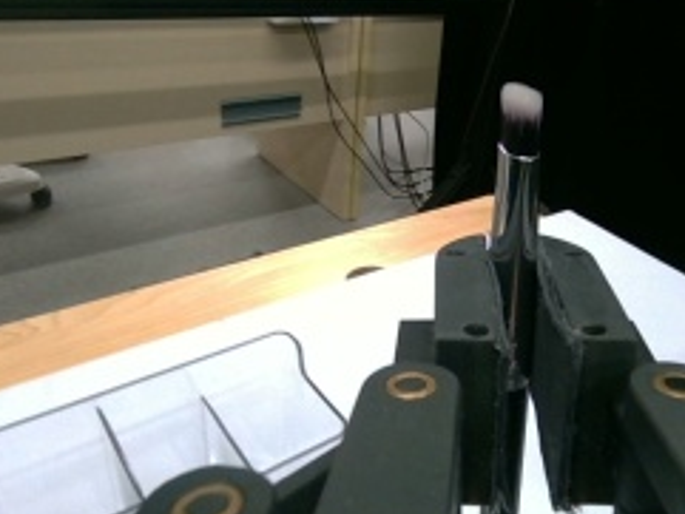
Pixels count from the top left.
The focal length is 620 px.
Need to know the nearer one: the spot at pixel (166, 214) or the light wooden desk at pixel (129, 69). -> the light wooden desk at pixel (129, 69)
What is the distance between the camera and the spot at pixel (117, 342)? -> 0.480m
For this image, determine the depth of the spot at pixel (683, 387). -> 0.067m
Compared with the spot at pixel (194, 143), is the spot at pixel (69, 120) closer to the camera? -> yes
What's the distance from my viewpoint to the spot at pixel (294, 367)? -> 0.302m
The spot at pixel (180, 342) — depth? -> 0.451m
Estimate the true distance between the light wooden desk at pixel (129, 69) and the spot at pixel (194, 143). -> 0.931m
